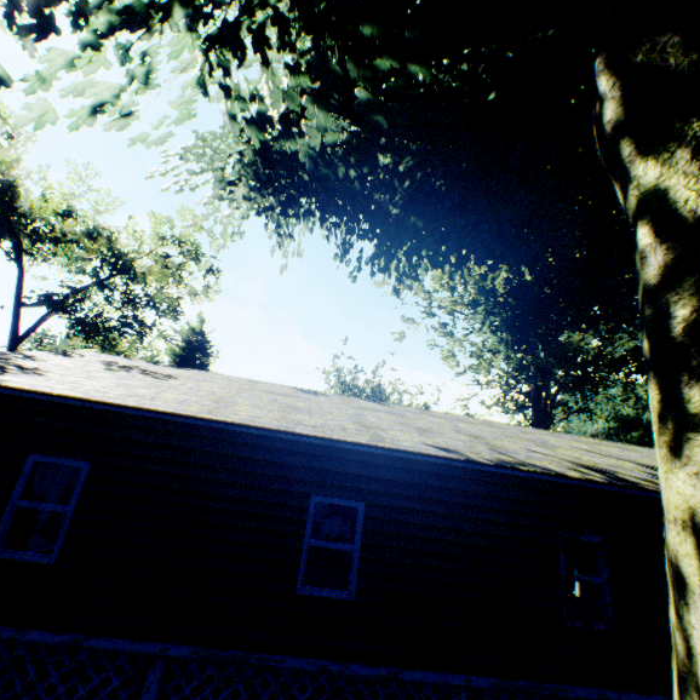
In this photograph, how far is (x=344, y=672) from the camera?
6.52m

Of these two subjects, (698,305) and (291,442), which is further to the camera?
(291,442)

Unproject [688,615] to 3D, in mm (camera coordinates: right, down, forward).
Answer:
(1886, 1482, 2249)

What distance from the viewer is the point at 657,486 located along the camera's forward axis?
296 inches

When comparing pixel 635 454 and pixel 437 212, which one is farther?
pixel 635 454

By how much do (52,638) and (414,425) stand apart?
748 cm

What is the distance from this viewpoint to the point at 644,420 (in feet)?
230

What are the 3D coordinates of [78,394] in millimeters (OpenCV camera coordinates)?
(-4358, 704, 6170)

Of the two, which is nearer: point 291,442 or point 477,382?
point 291,442

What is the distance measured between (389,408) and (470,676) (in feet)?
21.2

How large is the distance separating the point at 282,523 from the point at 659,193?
703 centimetres

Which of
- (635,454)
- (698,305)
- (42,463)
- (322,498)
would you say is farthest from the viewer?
(635,454)

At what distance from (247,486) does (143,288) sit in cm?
1686

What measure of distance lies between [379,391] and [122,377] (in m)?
42.5

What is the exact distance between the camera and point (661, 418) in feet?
8.56

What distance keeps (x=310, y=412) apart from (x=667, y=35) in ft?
25.0

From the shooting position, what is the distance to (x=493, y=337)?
39.9 feet

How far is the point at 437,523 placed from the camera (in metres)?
7.63

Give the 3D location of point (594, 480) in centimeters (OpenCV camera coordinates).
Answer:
(432, 231, 704)

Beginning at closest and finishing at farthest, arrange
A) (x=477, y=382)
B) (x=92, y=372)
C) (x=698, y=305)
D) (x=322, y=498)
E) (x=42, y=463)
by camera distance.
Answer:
(x=698, y=305) → (x=322, y=498) → (x=92, y=372) → (x=42, y=463) → (x=477, y=382)

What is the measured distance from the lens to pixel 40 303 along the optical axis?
18792 mm

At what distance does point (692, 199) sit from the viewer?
258 cm

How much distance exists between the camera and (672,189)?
273cm
